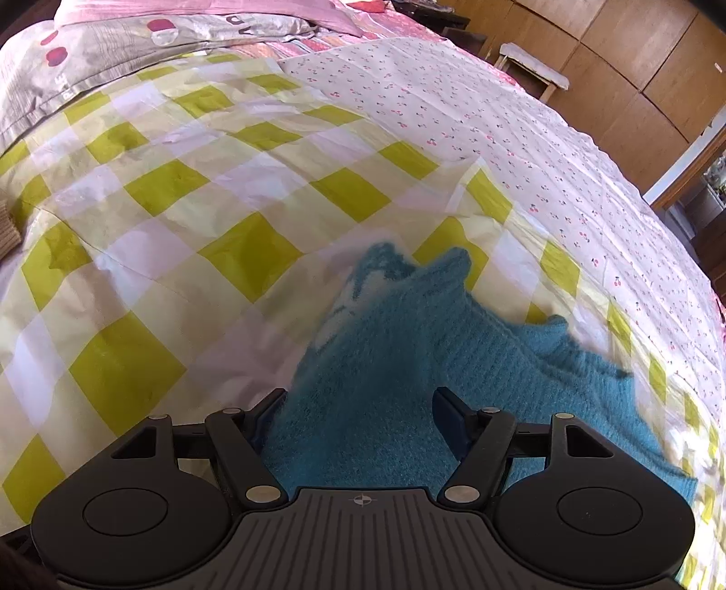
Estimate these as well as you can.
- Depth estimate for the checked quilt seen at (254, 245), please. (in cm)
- 20.9 cm
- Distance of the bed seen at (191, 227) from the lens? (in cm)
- 20.2 cm
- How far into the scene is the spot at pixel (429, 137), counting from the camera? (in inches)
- 15.1 in
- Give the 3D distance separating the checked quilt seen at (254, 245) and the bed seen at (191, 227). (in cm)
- 4.8 cm
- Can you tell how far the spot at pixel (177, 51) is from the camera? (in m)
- 0.316 m
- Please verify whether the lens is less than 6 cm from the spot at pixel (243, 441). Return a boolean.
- false
